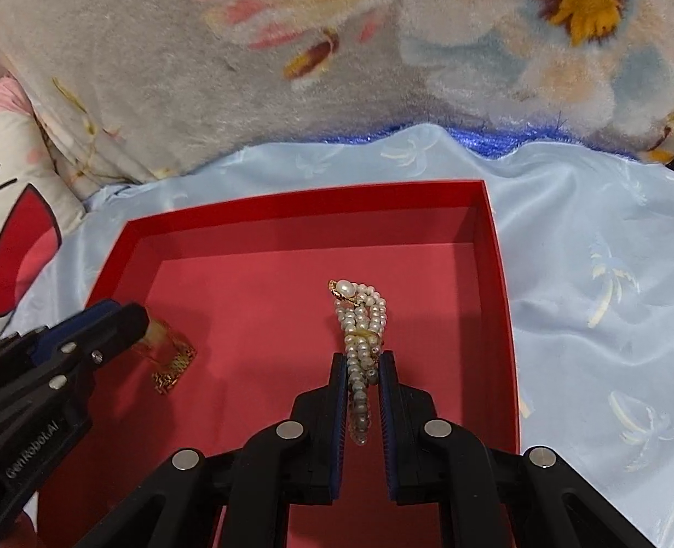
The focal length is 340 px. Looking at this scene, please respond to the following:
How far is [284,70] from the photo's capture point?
0.230m

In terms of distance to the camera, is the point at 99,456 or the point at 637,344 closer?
the point at 637,344

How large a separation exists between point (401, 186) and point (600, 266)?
0.402 ft

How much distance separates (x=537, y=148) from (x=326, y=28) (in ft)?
0.562

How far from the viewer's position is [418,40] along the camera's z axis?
0.186 metres

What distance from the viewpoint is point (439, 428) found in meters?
0.074

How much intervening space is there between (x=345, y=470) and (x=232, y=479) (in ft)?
0.306

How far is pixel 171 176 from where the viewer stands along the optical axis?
360 mm

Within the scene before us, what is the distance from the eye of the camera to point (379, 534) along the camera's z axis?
11.7cm

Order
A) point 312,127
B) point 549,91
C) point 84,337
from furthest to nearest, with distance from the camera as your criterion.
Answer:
point 312,127
point 549,91
point 84,337

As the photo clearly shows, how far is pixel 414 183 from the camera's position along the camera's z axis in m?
0.160

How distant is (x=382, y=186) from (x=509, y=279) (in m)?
0.085

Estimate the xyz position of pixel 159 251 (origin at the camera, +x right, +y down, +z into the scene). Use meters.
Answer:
(-0.139, -0.018, 0.239)

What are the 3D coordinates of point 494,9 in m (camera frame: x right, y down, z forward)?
(0.093, -0.167, 0.146)

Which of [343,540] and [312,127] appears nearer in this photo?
[343,540]

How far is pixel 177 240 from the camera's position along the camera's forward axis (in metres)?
0.225

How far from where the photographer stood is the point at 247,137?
11.94 inches

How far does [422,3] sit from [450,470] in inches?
9.34

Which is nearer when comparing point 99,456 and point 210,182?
point 99,456

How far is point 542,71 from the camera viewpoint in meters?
0.173

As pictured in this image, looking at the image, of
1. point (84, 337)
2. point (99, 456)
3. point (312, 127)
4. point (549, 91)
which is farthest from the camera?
point (312, 127)

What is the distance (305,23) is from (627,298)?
26.8 cm

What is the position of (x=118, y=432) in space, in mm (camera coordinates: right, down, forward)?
(-148, 103, 173)
